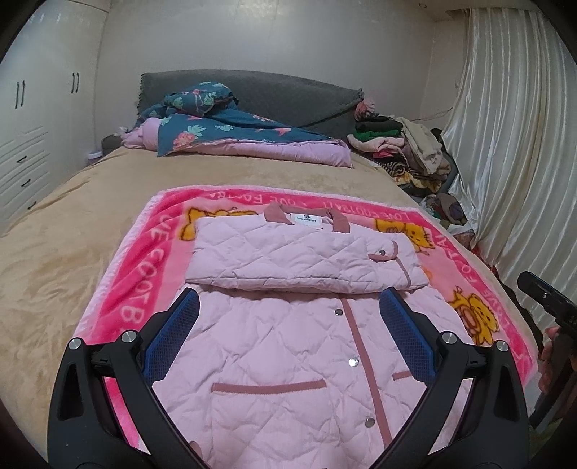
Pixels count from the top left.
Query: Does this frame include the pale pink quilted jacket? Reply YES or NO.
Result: YES.
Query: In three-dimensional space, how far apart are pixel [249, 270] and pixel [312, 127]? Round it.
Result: 1.8 metres.
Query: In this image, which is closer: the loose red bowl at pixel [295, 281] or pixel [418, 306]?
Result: No loose red bowl in view.
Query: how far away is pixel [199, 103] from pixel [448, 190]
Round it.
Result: 2.1 metres.
